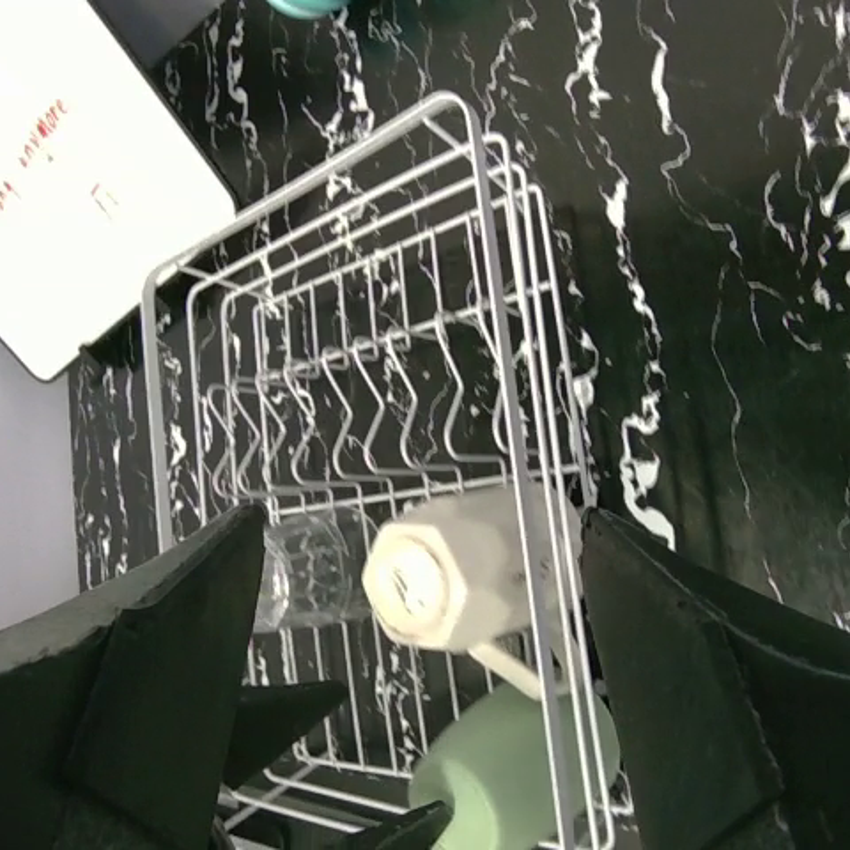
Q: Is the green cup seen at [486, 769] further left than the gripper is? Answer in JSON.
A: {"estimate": false}
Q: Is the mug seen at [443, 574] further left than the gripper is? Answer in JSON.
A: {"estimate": false}
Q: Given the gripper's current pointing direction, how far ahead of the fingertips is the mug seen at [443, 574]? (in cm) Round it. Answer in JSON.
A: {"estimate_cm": 7}
